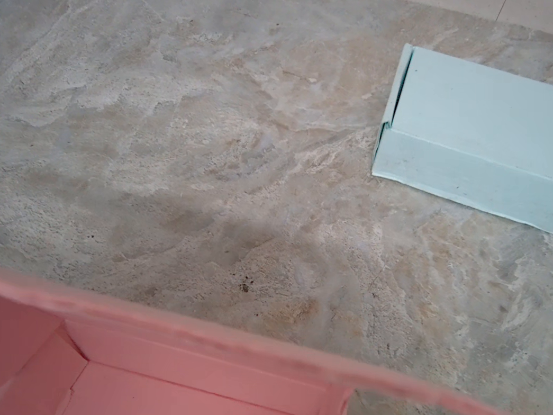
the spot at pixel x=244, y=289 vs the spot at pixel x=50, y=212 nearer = the spot at pixel x=244, y=289
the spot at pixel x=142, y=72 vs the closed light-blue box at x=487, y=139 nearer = the closed light-blue box at x=487, y=139
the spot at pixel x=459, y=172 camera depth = 26.4 cm
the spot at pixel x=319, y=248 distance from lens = 25.7 cm
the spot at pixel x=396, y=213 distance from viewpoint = 27.4 cm
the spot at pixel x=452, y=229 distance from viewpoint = 26.6 cm
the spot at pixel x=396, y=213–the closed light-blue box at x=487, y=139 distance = 8.3 cm
